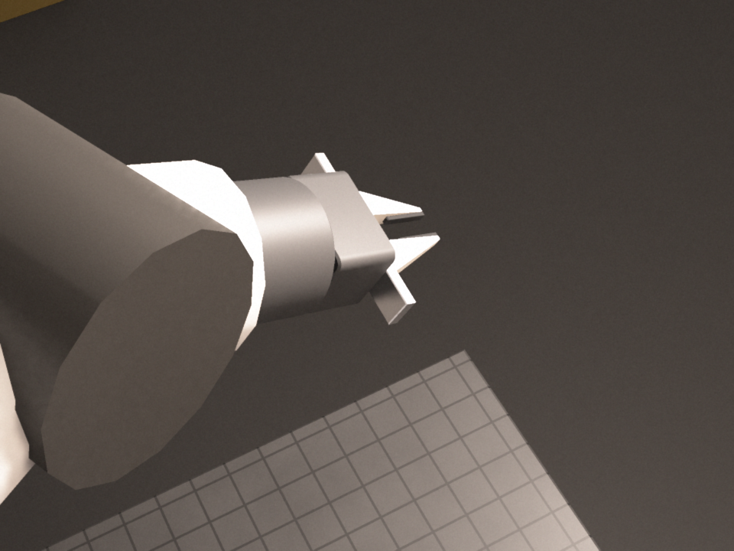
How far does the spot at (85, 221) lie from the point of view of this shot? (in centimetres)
~36.0 cm
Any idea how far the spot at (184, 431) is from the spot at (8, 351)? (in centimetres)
~127.3 cm
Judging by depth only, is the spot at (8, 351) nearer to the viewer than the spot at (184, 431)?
Yes
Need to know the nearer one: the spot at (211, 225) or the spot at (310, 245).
The spot at (211, 225)
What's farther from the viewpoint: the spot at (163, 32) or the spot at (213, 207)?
The spot at (163, 32)
